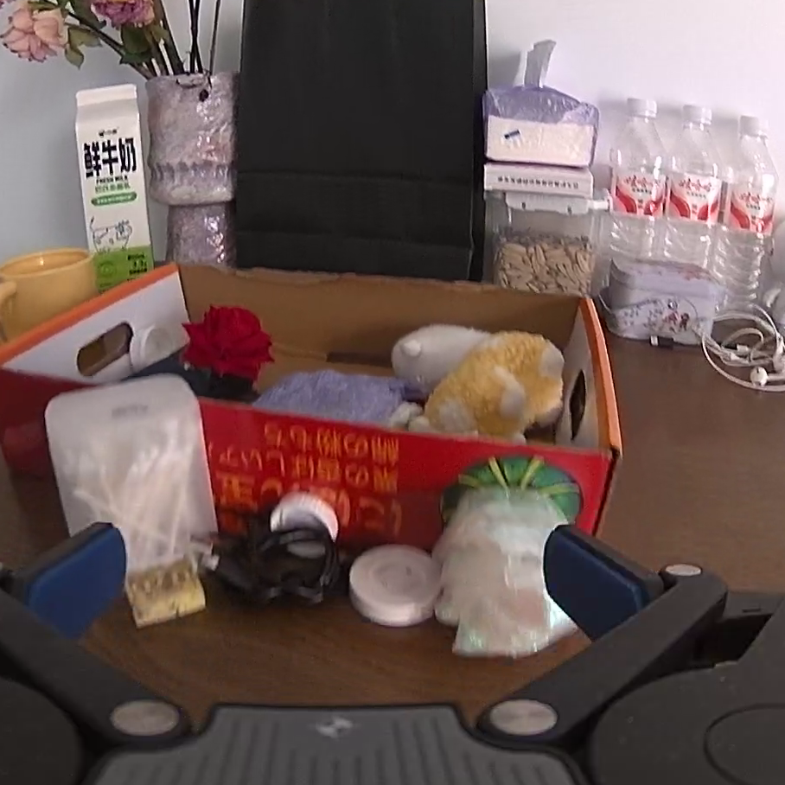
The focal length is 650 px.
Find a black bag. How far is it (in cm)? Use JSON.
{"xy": [360, 126], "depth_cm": 59.7}
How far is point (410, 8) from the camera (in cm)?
53.5
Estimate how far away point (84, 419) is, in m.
0.241
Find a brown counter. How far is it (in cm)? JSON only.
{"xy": [768, 533], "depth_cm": 28.2}
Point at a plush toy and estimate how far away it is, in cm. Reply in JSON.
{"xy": [494, 379], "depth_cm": 33.8}
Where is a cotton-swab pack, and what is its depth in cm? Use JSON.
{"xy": [134, 472], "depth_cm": 24.3}
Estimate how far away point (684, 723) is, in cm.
5.0
